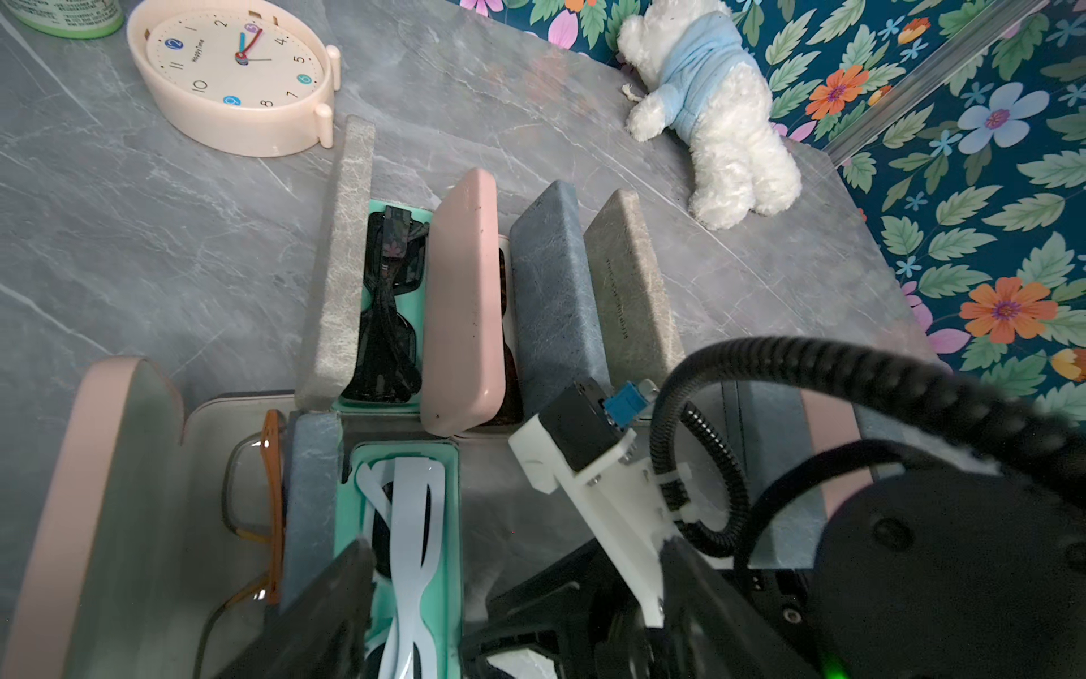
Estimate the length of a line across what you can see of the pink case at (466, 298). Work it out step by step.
Physical size ≈ 16.5 cm
Edges: (460, 431), (472, 170)
Size in pixels = √((472 - 460)² + (431 - 170)²) = 261 px
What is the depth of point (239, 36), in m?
0.294
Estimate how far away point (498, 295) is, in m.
0.221
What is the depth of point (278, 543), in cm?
19.4
